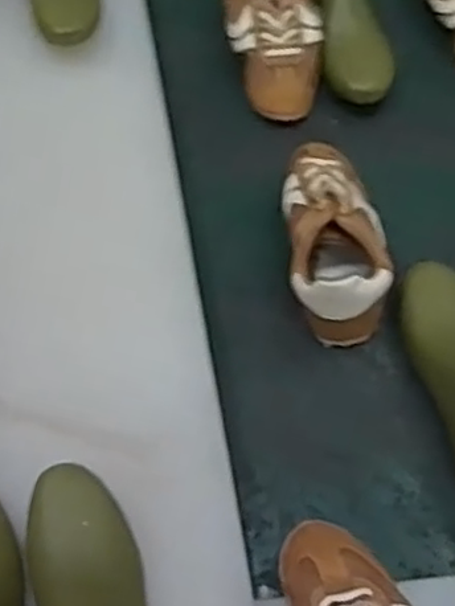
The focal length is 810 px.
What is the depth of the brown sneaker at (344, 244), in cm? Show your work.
Edges: (324, 143), (346, 348)
Actual size parallel to the image plane ≈ 20.2 cm
Size in pixels = √((346 − 324)² + (348 − 143)²) = 206 px
Distance from the camera = focal length × actual size / size in pixels = 810 × 20.2 / 206 = 79.4 cm
